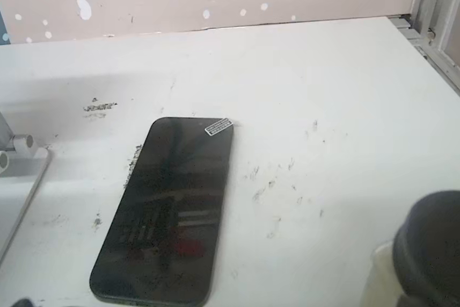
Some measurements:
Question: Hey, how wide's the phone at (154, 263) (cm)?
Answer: 7.1cm

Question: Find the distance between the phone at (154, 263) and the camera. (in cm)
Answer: 21.6cm

